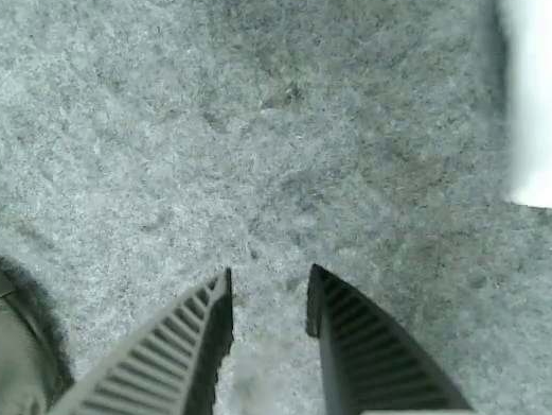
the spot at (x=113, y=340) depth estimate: 23.9 centimetres
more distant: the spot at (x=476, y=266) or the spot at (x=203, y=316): The spot at (x=476, y=266)
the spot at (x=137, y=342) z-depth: 9.9 centimetres
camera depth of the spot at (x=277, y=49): 19.7 centimetres
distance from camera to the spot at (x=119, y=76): 19.9 centimetres
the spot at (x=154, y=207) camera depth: 21.7 centimetres
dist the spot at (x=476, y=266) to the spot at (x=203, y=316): 16.3 centimetres
